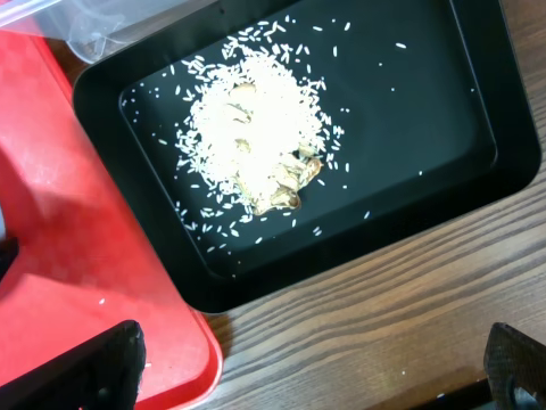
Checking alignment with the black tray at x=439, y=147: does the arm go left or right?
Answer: For the black tray at x=439, y=147, it's right.
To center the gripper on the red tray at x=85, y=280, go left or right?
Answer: For the red tray at x=85, y=280, it's left.
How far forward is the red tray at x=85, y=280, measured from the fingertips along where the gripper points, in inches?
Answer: About 6.9 inches along the axis.
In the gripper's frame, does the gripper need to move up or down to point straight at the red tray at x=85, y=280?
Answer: Move down.
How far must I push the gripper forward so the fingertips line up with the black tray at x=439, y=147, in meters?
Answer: I'd say 0.199 meters.
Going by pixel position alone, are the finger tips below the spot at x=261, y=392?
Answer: No.
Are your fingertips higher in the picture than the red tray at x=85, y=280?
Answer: No.
